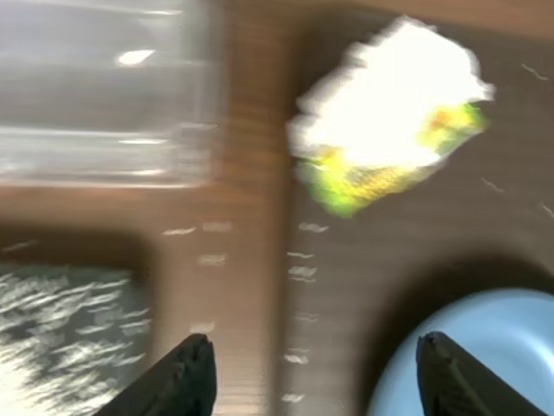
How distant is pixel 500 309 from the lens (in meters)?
0.29

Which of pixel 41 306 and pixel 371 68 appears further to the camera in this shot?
pixel 371 68

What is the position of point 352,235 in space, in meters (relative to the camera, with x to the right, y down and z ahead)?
(0.055, 0.020, 0.308)

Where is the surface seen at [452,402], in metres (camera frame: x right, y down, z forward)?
(0.028, 0.030, 0.066)

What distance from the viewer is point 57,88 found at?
29.6cm

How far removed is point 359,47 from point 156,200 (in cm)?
18.8

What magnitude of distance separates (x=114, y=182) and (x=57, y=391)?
0.435 feet

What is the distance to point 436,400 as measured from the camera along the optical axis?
70 millimetres

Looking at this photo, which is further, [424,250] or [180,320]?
[424,250]

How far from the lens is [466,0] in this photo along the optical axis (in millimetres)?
345

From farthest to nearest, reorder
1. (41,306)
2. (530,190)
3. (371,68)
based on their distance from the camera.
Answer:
(530,190), (371,68), (41,306)

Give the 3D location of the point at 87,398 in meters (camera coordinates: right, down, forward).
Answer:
(-0.116, 0.117, 0.275)

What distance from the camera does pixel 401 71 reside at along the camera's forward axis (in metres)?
0.30

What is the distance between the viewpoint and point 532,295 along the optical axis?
282mm

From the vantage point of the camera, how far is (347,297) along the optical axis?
0.991 ft

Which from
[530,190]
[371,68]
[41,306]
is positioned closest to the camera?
[41,306]

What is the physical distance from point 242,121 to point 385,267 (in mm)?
147

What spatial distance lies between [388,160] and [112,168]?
0.19 metres

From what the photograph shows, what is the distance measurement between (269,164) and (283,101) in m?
0.05

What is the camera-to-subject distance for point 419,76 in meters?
0.30

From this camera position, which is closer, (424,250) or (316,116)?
(316,116)

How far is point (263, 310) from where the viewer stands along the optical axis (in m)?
0.29

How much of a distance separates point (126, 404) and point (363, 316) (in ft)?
0.83
